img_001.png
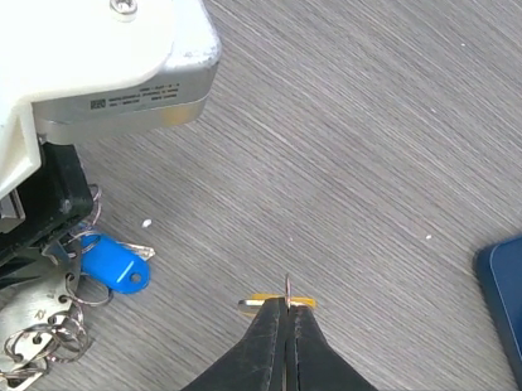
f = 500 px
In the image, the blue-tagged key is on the left.
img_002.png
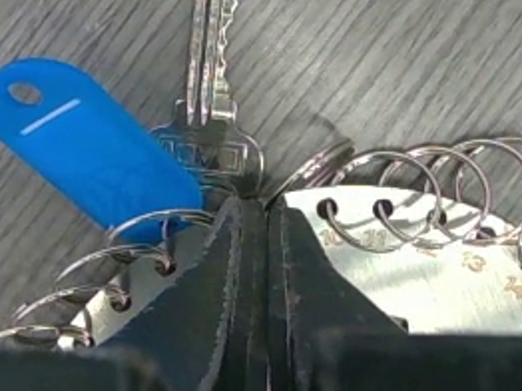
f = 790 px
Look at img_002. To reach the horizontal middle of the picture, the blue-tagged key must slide right.
